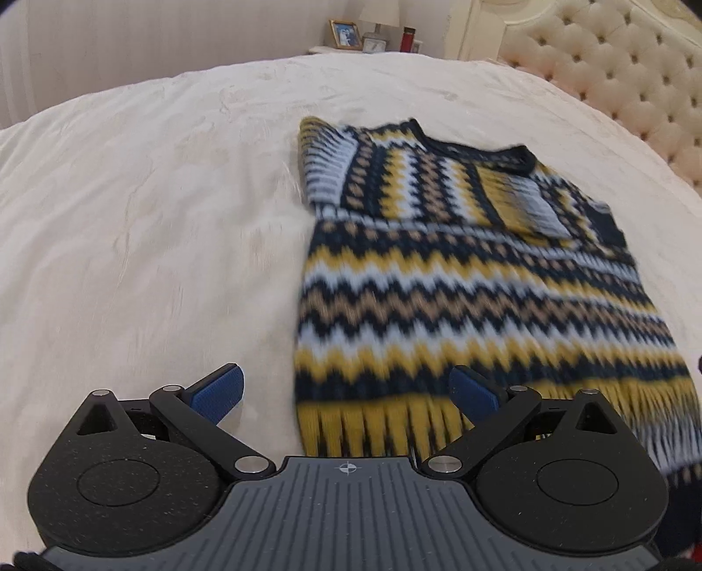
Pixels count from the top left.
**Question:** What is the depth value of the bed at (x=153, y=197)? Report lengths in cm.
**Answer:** 21.9

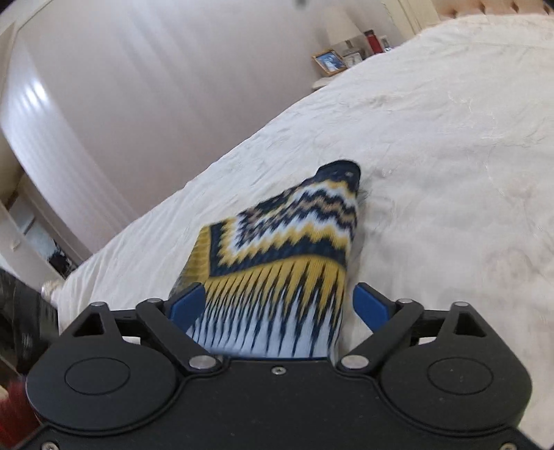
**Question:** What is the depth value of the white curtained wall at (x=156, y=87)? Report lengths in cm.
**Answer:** 94.5

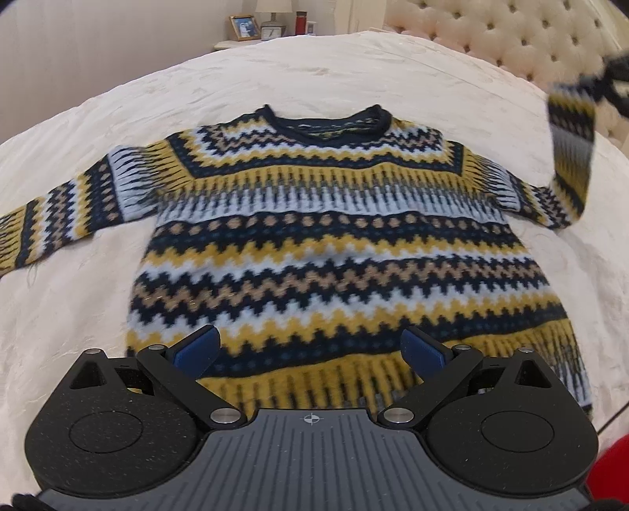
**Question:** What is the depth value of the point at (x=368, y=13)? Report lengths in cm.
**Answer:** 91.1

